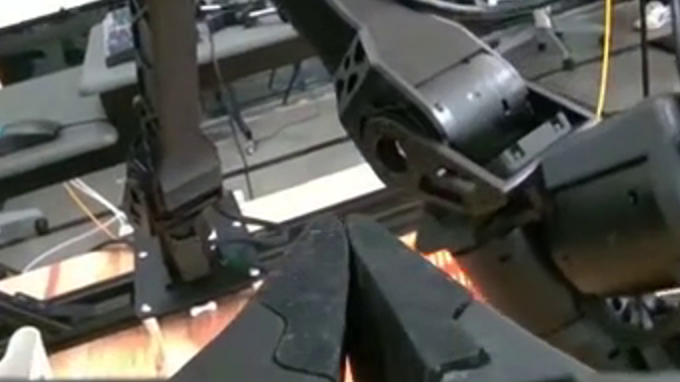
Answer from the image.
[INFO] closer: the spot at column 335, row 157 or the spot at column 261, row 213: The spot at column 261, row 213
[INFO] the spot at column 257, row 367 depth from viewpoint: 6.0 cm
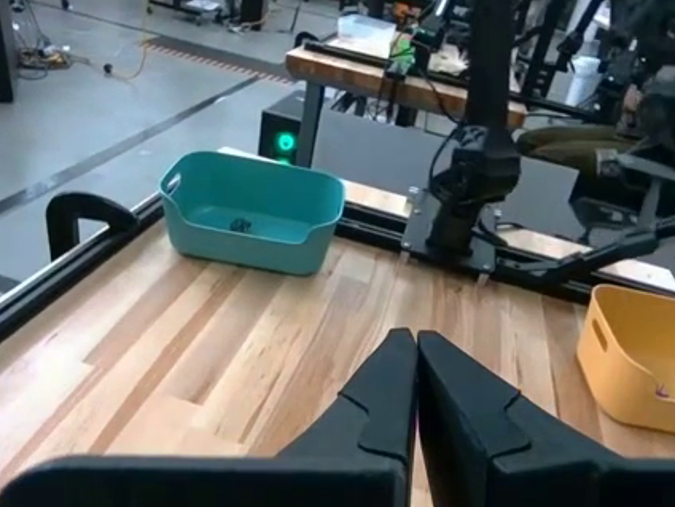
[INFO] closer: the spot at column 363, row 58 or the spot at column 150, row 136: The spot at column 363, row 58
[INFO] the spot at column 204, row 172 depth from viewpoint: 68.0 cm
